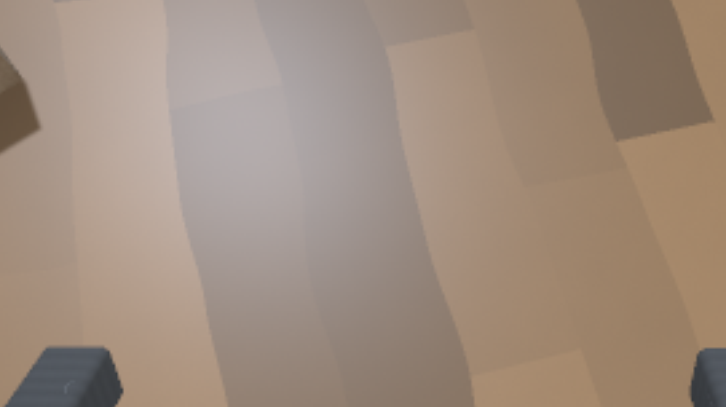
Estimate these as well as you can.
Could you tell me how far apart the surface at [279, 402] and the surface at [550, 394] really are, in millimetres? 58 millimetres
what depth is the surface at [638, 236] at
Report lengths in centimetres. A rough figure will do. 17 centimetres
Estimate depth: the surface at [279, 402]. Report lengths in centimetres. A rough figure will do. 16 centimetres
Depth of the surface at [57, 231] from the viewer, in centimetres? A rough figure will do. 18 centimetres
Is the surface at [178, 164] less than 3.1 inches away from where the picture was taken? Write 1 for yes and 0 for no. 0
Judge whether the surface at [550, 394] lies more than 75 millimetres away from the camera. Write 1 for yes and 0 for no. 1
